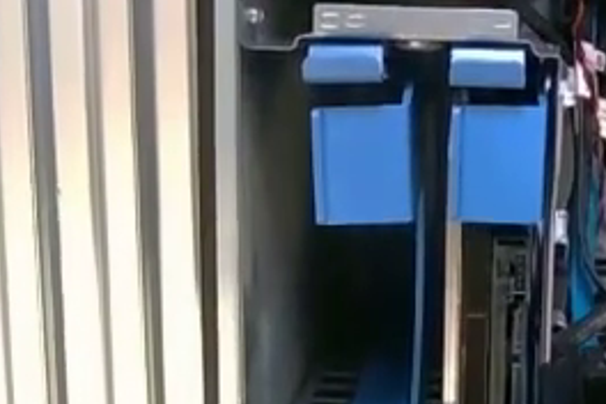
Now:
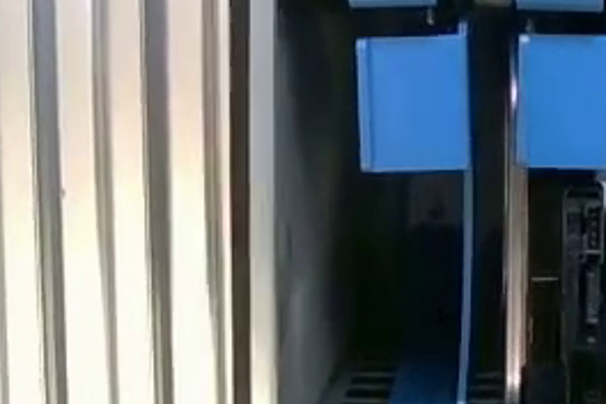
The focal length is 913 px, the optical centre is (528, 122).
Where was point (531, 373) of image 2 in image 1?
[464, 392]
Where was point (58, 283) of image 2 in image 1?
[55, 277]
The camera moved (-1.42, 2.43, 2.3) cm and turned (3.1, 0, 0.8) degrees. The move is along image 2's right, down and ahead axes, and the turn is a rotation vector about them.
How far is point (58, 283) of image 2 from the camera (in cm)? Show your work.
Match in image 1: (55, 277)
Lens distortion: small
Corrected for the turn = (55, 277) rotated by (-3.1, 0, -0.8) degrees = (52, 335)
Shift in y = 335 − 283 = 52 px
Pixels from centre = 335 − 122 = 213 px
Depth = (focal length × move down − pixels from centre × move ahead) / shift = (913 × 2.43 − 213 × 2.3) / 52 = (2218.59 − 489.9) / 52 = 1728.69 / 52 = 33.2 cm
